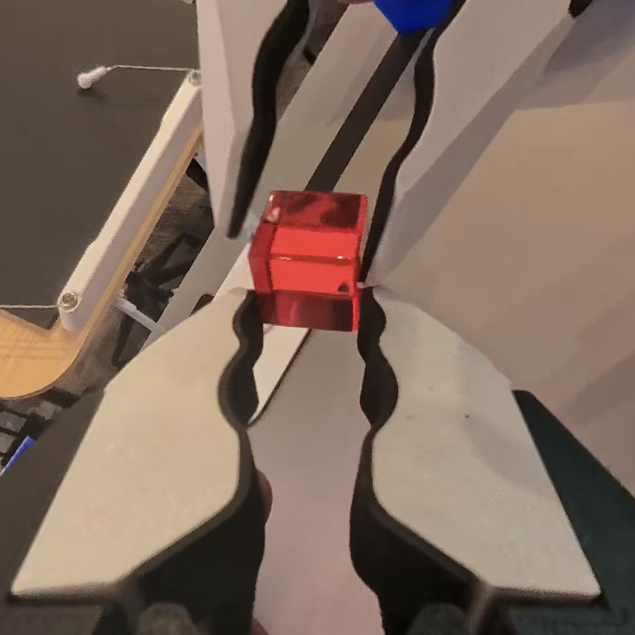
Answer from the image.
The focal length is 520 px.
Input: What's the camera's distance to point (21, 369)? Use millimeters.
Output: Roughly 348 mm
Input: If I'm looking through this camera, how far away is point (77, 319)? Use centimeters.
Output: Roughly 34.6 cm
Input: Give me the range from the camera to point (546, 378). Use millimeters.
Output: Roughly 304 mm
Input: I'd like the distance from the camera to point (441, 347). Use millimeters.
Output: Roughly 104 mm
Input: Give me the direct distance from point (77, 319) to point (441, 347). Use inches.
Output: Roughly 12.0 in
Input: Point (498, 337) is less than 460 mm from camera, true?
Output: Yep
